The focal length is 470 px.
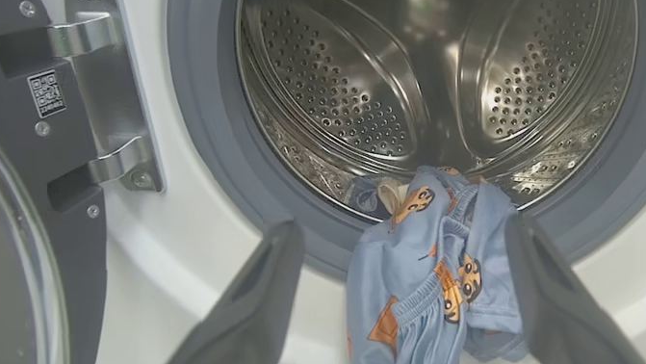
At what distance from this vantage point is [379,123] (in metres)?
0.684

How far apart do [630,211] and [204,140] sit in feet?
0.961

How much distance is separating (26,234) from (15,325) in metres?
0.042

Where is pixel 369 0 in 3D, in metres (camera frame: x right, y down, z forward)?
(0.059, -0.231, 0.600)

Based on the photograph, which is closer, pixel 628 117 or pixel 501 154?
pixel 628 117

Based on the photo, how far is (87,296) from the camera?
0.965ft

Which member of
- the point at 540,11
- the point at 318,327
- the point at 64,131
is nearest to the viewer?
the point at 64,131

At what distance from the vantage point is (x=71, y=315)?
28.4 centimetres

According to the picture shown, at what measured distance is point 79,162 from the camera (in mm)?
280

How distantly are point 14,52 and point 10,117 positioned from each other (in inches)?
1.22

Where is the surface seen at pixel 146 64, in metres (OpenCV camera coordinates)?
(-0.103, -0.070, 0.305)

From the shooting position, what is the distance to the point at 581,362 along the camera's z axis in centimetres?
6.4

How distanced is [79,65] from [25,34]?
0.052 metres

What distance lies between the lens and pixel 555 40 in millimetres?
600

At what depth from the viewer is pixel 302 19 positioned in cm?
63.8

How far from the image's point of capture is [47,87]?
0.258 m

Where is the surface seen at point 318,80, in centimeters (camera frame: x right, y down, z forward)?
(-0.5, -14.1, 67.2)

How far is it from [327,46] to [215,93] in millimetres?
373

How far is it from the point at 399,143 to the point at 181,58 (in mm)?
440

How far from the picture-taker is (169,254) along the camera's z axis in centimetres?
36.7

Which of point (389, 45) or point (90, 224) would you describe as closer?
point (90, 224)

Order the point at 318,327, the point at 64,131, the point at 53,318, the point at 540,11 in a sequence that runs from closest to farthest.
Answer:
the point at 53,318
the point at 64,131
the point at 318,327
the point at 540,11

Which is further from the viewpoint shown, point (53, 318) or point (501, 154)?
point (501, 154)
